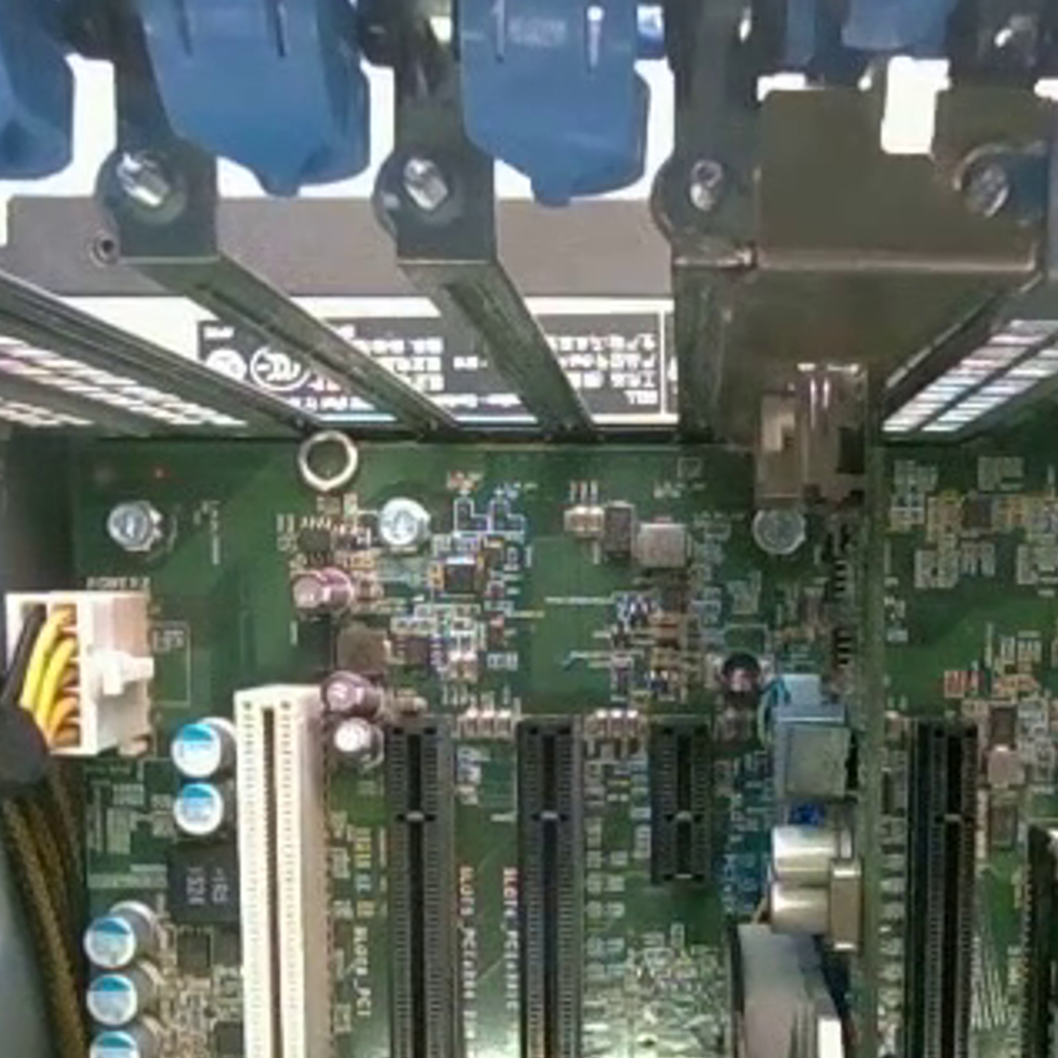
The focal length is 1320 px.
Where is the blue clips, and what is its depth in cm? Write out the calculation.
Position in the image: (555, 35)
Endpoints: (462, 66), (636, 59)
Size in the image = √((636 - 462)² + (66 - 59)²) = 174 px
Physical size ≈ 1.1 cm
Depth = focal length × physical size / size in the image = 1320 × 1.1 / 174 = 8.3 cm
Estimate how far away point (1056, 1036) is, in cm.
21.2
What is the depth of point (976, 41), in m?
0.09
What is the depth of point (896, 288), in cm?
10.1
